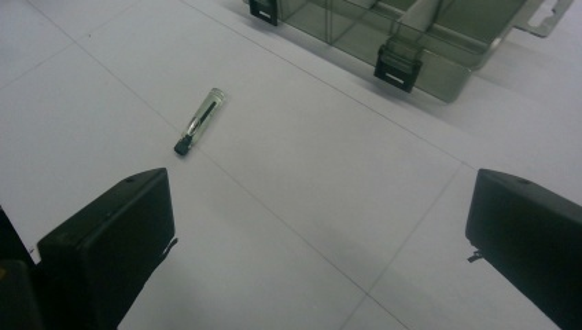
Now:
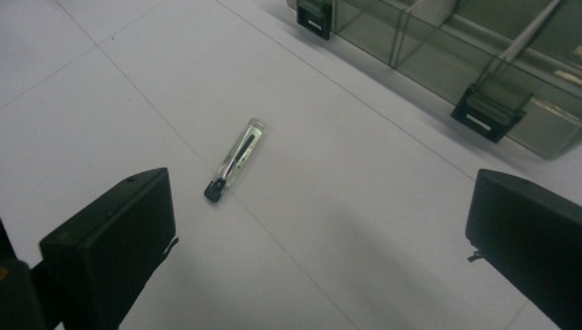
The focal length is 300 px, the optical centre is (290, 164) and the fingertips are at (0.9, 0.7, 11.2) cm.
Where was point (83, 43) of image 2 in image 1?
[62, 40]
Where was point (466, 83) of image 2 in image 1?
[378, 45]
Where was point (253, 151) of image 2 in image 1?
[215, 115]
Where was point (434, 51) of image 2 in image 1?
[361, 26]
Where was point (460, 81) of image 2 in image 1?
[376, 45]
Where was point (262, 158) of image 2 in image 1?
[223, 119]
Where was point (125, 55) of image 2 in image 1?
[101, 48]
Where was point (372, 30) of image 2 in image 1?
[312, 16]
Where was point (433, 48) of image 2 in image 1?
[361, 25]
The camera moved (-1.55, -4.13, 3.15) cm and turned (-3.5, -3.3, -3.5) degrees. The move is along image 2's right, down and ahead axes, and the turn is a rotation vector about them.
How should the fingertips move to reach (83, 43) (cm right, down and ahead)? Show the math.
Match in image 1: (62, 40)
Lens distortion: small
Without the rotation = (62, 40) rotated by (3.5, 3.3, 3.5) degrees = (91, 10)
Shift in y = 10 − 43 = -33 px
Pixels from centre = 10 − 164 = -154 px
Depth = (focal length × move down − pixels from centre × move ahead) ÷ shift = (300 × (-4.13) − (-154) × 3.15) ÷ (-33) = (-1239 − (-485.1)) ÷ (-33) = -753.9 ÷ (-33) = 22.8 cm
Right of the camera ≈ -15.9 cm
Down from the camera ≈ -9.4 cm
From the fingertips = (right, down, depth) − fingertips = (-15.9, -9.4, 22.8) − (0.9, 0.7, 11.2) = (-16.8, -10.1, 11.6) cm
If I closed now, would that point be between the fingertips? no
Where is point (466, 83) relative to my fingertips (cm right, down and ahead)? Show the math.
Match in image 1: (378, 45)
Lens distortion: small
Without the rotation = (378, 45) rotated by (3.5, 3.3, 3.5) degrees = (408, 27)
Shift in x = 408 − 466 = -58 px
Pixels from centre = 408 − 290 = 118 px
Depth = (focal length × move right − pixels from centre × move ahead) ÷ shift = (300 × (-1.55) − 118 × 3.15) ÷ (-58) = (-465 − 371.7) ÷ (-58) = -836.7 ÷ (-58) = 14.4 cm
Right of the camera = (x − centre x) × depth ÷ focal length = (466 − 290) × 14.4 ÷ 300 = 8.4 cm
Down from the camera = (y − centre y) × depth ÷ focal length = (83 − 164) × 14.4 ÷ 300 = -3.9 cm
From the fingertips = (right, down, depth) − fingertips = (8.4, -3.9, 14.4) − (0.9, 0.7, 11.2) = (7.5, -4.6, 3.2) cm
If I closed now, would that point be between the fingertips? no
